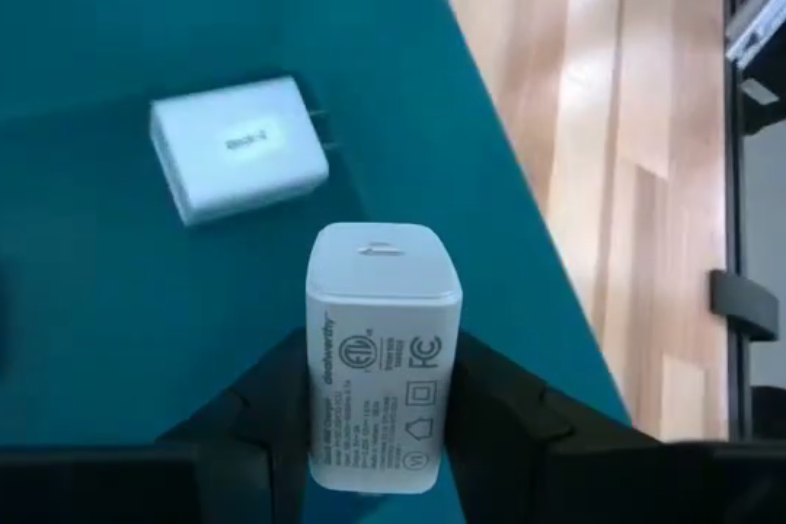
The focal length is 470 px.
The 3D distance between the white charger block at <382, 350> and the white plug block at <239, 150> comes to 0.090 meters.
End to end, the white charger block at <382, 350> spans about 0.053 meters.
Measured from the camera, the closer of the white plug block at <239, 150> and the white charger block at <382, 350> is the white charger block.
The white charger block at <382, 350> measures 0.025 meters across.
